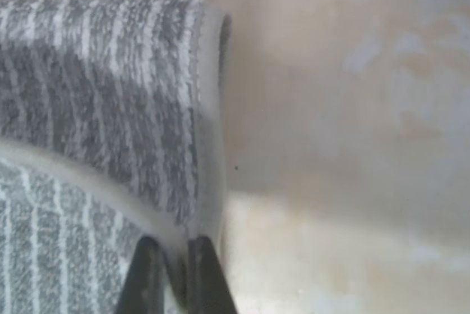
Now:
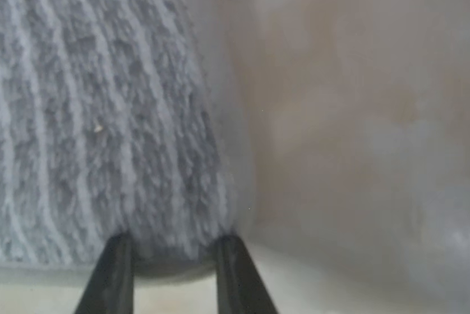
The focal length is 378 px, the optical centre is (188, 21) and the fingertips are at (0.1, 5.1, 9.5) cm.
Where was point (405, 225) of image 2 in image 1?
out of view
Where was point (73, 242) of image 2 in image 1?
[74, 313]
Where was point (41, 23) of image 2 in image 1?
[95, 148]
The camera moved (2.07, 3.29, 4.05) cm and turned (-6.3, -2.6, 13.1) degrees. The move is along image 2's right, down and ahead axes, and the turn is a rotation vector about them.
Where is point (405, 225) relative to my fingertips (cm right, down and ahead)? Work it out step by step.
In image 1: out of view, so can't triangulate
Estimated depth ≈ 8.8 cm
Right of the camera ≈ 5.1 cm
Down from the camera ≈ 4.4 cm
Offset = (right, down, depth) - fingertips = (5.1, 4.4, 8.8) - (0.1, 5.1, 9.5) = (5.0, -0.7, -0.7) cm
Would the fingertips close on that exact spot? no
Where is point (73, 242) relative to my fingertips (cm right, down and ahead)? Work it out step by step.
In image 1: (74, 313)
Lens distortion: small
Without the rotation = (74, 313) rotated by (6.3, 2.6, -13.1) degrees = (159, 264)
Disparity in x = 159 - 73 = 86 px
Pixels from centre = 159 - 188 = -29 px
Depth = (focal length · move right - pixels from centre · move ahead) / disparity = (378 · 2.07 - (-29) · 4.05) / 86 = (782.46 - (-117.45)) / 86 = 899.91 / 86 = 10.5 cm
Right of the camera ≈ -3.2 cm
Down from the camera ≈ 5.7 cm
Offset = (right, down, depth) - fingertips = (-3.2, 5.7, 10.5) - (0.1, 5.1, 9.5) = (-3.3, 0.6, 1.0) cm
Would the fingertips close on that exact spot? maybe
